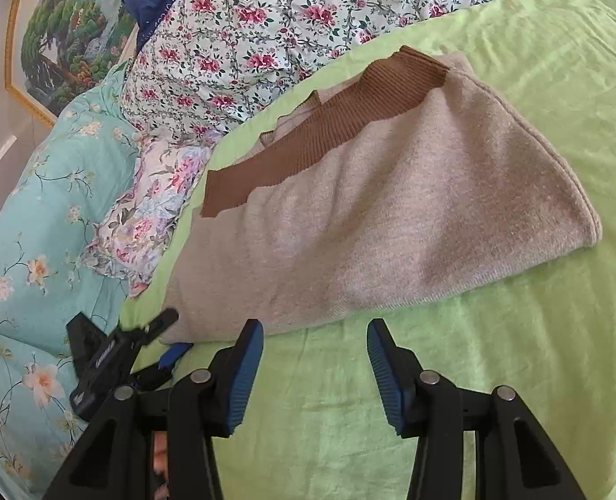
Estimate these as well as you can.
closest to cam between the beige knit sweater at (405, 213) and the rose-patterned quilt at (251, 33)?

That's the beige knit sweater.

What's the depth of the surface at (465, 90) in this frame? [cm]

I'd estimate 16.5 centimetres.

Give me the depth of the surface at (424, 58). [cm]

I'd estimate 21.1 centimetres.

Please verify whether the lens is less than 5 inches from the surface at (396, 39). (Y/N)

N

